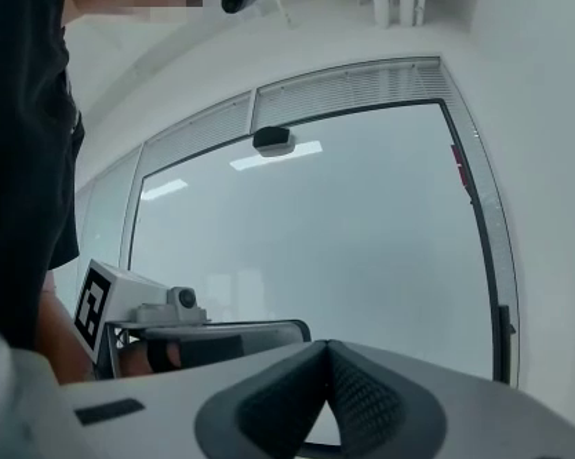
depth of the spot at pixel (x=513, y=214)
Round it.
52 centimeters

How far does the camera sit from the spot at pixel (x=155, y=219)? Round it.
79 centimeters

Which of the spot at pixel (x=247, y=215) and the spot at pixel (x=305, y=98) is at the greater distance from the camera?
the spot at pixel (x=305, y=98)

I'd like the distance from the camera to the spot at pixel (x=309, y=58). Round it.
112 centimeters

